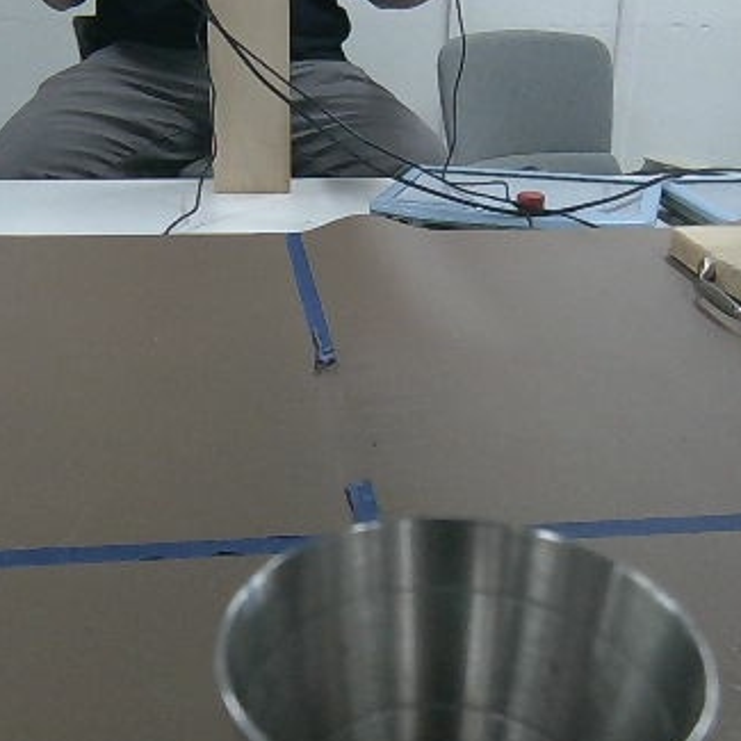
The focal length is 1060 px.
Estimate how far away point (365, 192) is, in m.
1.32
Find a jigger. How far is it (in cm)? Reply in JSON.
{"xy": [466, 701], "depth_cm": 13.0}
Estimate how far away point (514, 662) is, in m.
0.13
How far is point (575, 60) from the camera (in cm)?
220.3
